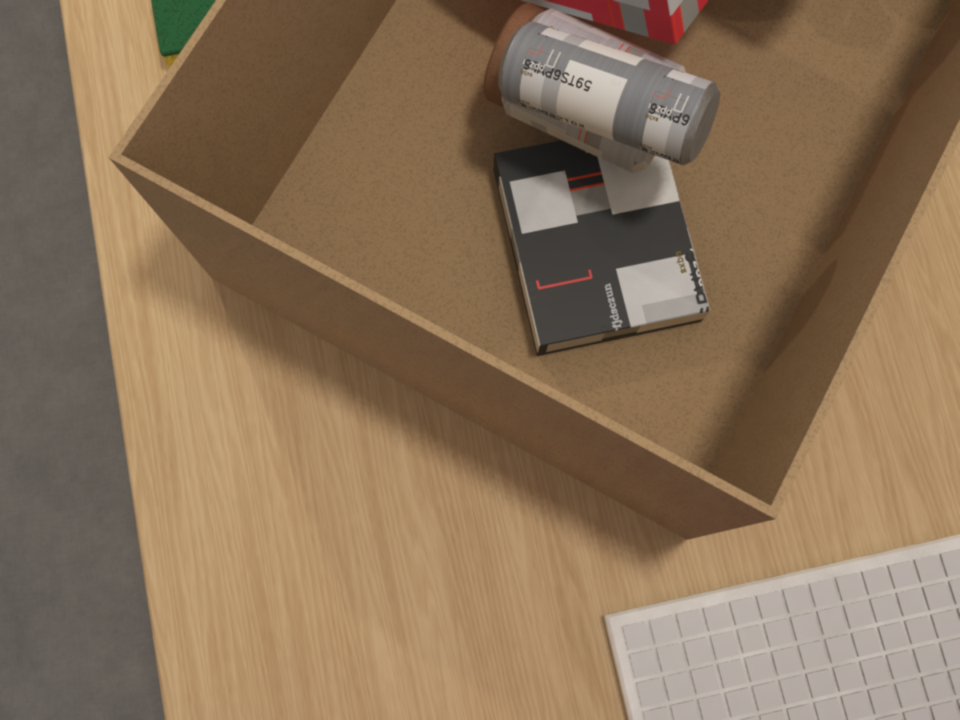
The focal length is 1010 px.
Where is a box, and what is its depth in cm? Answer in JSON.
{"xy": [597, 246], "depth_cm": 73.2}
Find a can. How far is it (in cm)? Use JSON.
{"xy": [609, 92], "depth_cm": 61.9}
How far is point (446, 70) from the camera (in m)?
0.798
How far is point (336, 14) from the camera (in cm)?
71.8
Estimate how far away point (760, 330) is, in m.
0.752
